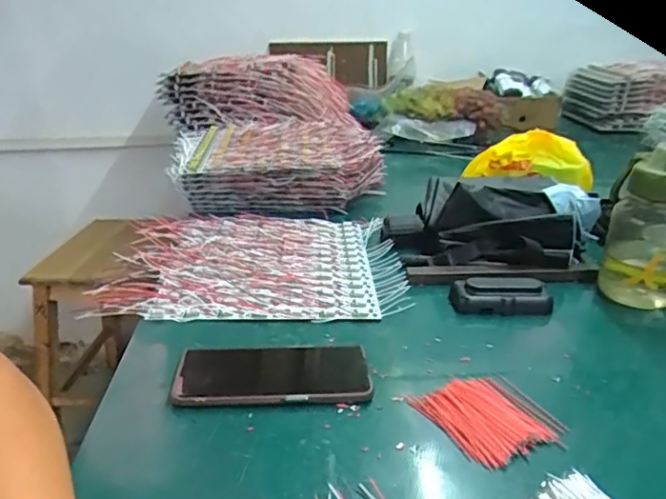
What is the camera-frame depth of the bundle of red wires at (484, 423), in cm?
44.1
